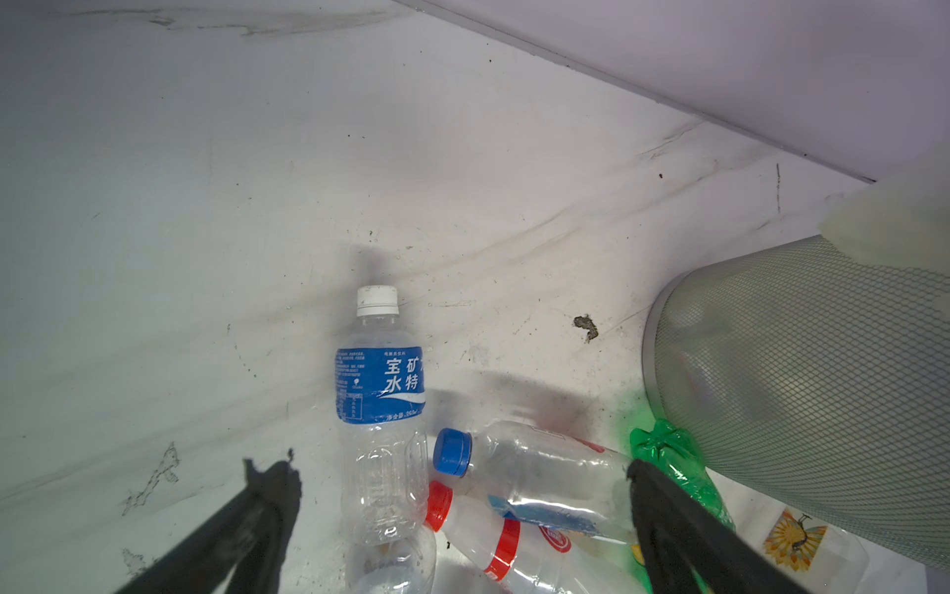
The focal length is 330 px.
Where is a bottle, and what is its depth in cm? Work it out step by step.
Location: (381, 390)
Edges: (338, 417), (420, 413)
Size in the image = sqrt((420 - 338)^2 + (417 - 413)^2) = 82 px
Physical size: about 5.5 cm
Depth = focal length * physical size / size in the image = 330 * 5.5 / 82 = 22.1 cm
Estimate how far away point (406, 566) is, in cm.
22.1
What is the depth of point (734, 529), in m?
0.37
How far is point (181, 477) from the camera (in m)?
0.24
